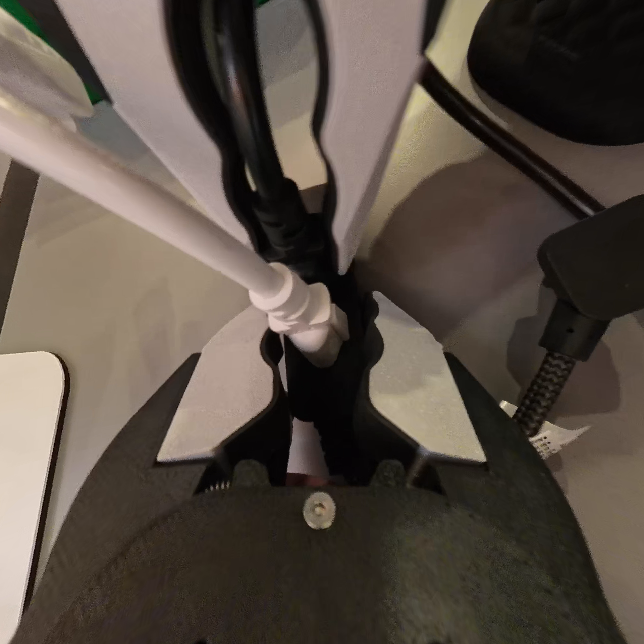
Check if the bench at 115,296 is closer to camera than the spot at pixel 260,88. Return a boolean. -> false
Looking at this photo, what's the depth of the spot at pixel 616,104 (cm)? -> 12
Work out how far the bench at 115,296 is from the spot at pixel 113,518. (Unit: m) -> 0.19
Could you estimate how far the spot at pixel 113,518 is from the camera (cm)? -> 5
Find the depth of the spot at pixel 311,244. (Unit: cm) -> 9
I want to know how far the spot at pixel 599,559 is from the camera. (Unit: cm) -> 10
